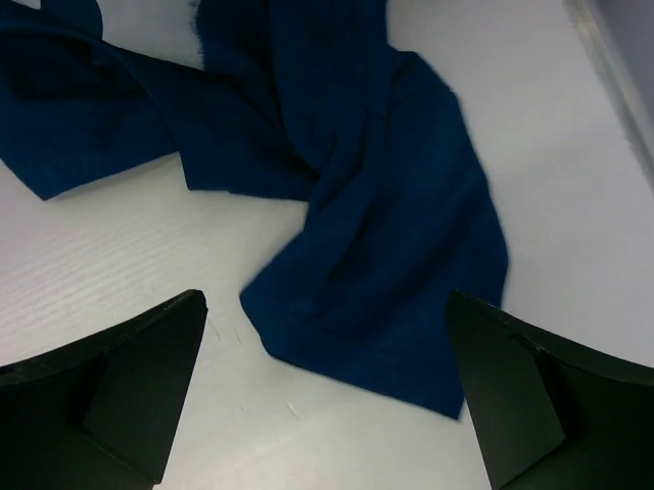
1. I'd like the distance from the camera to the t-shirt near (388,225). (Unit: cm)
23.0 centimetres
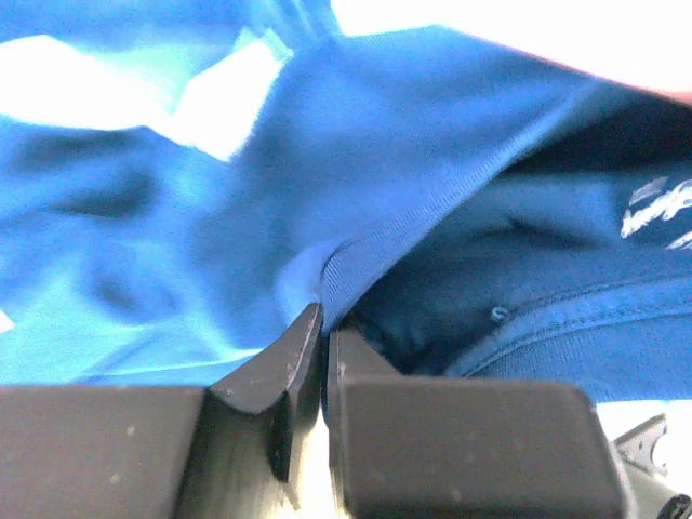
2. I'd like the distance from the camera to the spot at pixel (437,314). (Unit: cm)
13.8 centimetres
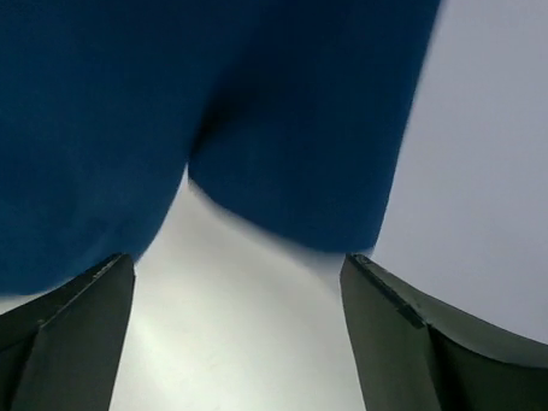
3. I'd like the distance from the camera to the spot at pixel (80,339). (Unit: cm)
10.1 centimetres
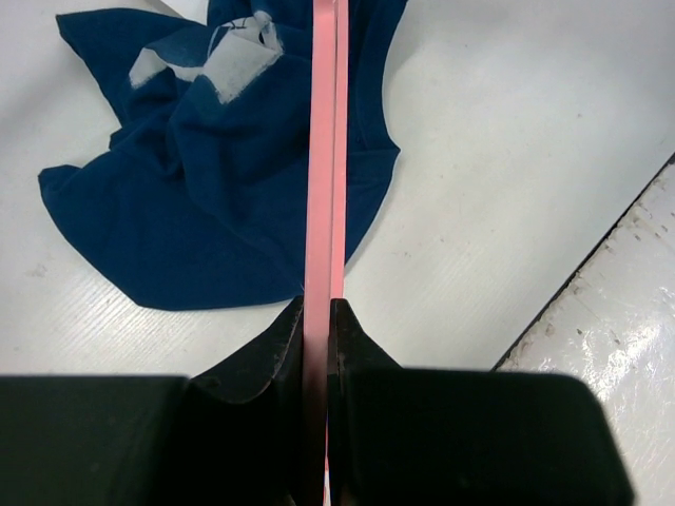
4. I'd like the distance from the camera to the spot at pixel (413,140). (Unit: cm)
38.1 centimetres
